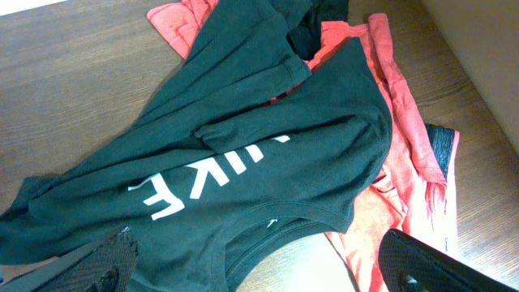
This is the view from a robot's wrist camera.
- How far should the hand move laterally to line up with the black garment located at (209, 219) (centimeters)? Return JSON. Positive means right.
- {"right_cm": -6.8}
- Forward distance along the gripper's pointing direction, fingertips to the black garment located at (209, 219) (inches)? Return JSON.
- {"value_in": 8.7}
